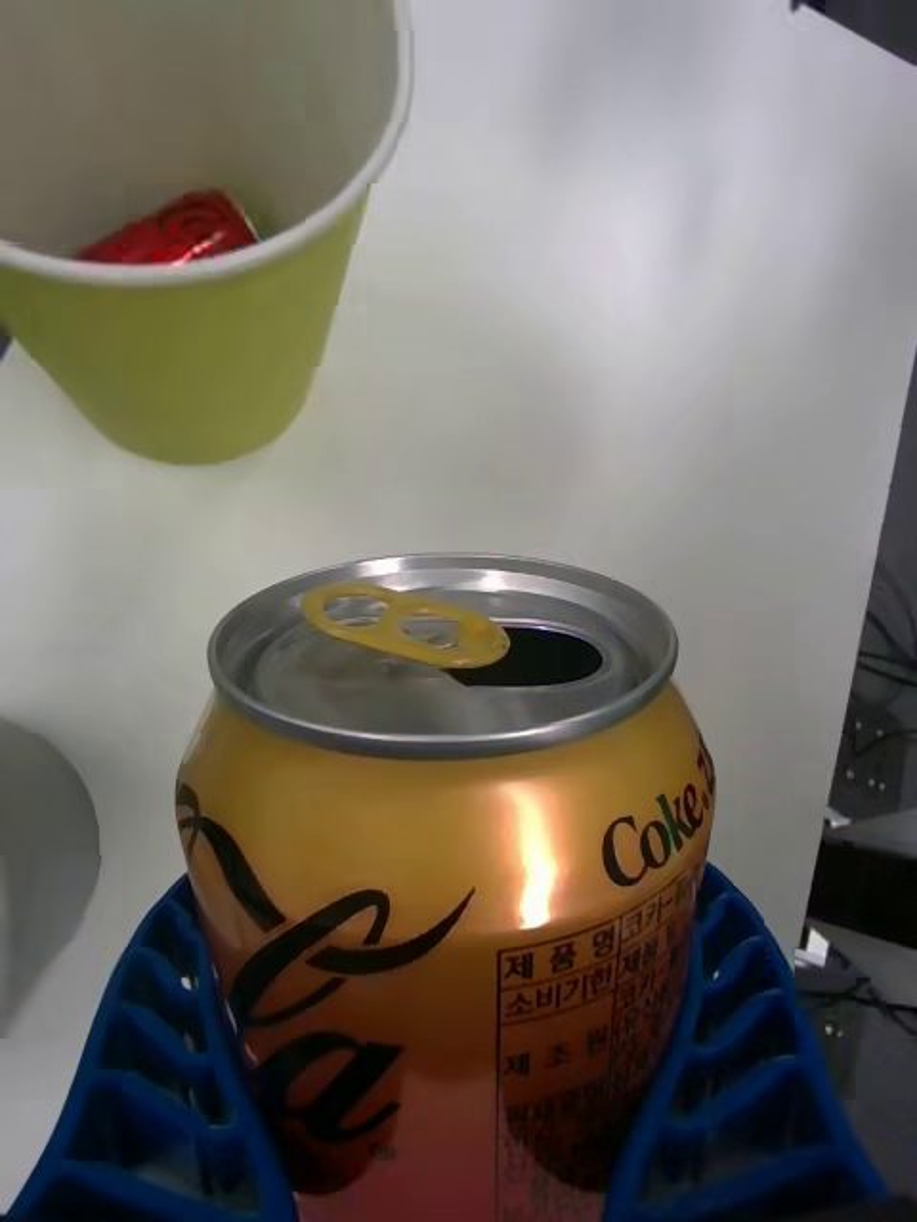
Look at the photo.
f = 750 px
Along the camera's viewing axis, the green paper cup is 39.5 cm out.
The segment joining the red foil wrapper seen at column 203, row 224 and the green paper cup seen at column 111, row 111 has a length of 6.6 cm.
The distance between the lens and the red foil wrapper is 43.5 cm.
